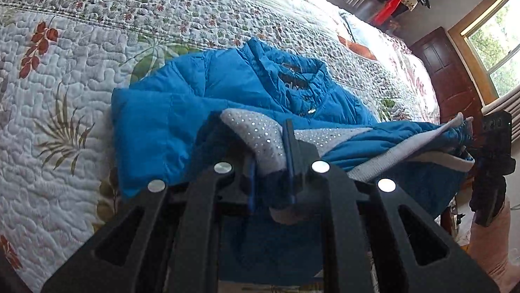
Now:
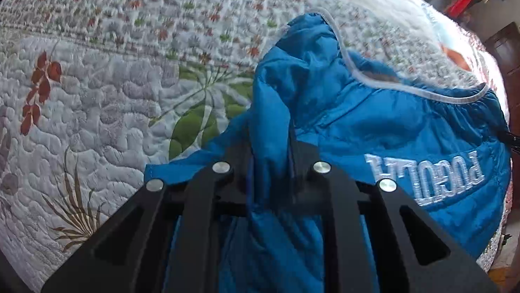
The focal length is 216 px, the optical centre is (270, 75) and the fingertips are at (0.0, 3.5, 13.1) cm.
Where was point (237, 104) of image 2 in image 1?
[171, 56]
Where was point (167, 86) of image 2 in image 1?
[131, 45]
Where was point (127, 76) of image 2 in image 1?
[105, 38]
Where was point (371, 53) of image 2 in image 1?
[264, 35]
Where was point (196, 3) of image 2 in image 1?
out of view
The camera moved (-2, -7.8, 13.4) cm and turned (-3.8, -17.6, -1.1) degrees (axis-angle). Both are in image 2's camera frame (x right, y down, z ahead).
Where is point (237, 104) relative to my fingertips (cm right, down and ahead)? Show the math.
Match in image 1: (171, 56)
Lens distortion: small
With the camera's turn undone = (171, 56) rotated by (3.8, 17.6, 1.1) degrees = (243, 42)
Parallax in y = 42 - 104 = -62 px
Pixels from centre = 42 - 75 = -33 px
Depth = (focal length × move down - pixels from centre × move ahead) / parallax = (216 × (-7.8) - (-33) × 13.4) / (-62) = (-1684.8 - (-442.2)) / (-62) = -1242.6 / (-62) = 20.0 cm
Right of the camera = (x - centre x) × depth / focal length = (237 - 270) × 20.0 / 216 = -3.1 cm
Down from the camera = (y - centre y) × depth / focal length = (104 - 75) × 20.0 / 216 = 2.7 cm
From the fingertips = (right, down, depth) - fingertips = (-3.1, 2.7, 20.0) - (0.0, 3.5, 13.1) = (-3.1, -0.8, 6.9) cm
Would closing now pinch that exact spot? no
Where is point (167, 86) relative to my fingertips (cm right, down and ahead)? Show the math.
Match in image 1: (131, 45)
Lens distortion: too large to triangulate
Estimated depth ≈ 18.5 cm
Right of the camera ≈ -9.6 cm
Down from the camera ≈ 1.1 cm
From the fingertips = (right, down, depth) - fingertips = (-9.6, 1.1, 18.5) - (0.0, 3.5, 13.1) = (-9.6, -2.4, 5.4) cm
Would closing now pinch that exact spot? no
